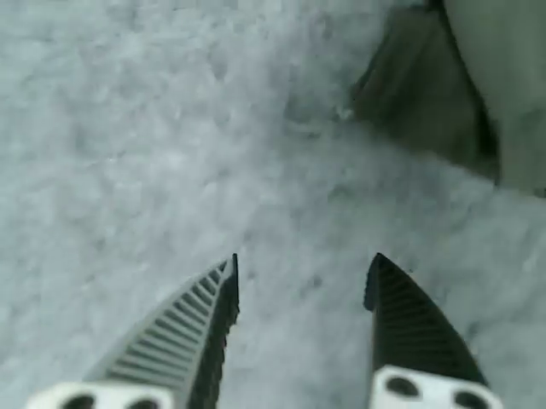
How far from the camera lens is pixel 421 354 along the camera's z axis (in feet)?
0.28

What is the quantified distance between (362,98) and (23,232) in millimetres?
189

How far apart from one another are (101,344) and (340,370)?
0.13 m

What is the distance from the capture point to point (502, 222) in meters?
0.20

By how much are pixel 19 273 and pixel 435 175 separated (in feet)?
0.73

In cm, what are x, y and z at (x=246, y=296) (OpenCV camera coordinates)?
(-1.3, 4.8, 20.4)

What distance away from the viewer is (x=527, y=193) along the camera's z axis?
0.20 metres

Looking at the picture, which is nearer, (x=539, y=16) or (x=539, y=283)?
(x=539, y=16)

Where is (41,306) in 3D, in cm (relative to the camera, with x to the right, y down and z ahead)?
(-12.4, 5.4, 20.8)

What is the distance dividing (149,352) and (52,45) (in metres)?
0.18

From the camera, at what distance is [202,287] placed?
0.11 metres

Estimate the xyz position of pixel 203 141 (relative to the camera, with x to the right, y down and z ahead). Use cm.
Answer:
(-3.5, -3.2, 19.6)

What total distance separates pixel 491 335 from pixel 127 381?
7.73 inches

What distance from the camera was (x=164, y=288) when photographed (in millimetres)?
205

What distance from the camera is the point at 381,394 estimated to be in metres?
0.07

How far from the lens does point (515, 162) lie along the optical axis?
19.1cm

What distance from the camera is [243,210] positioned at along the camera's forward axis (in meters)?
0.20

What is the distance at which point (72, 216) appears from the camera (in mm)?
202

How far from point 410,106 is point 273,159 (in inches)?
2.87
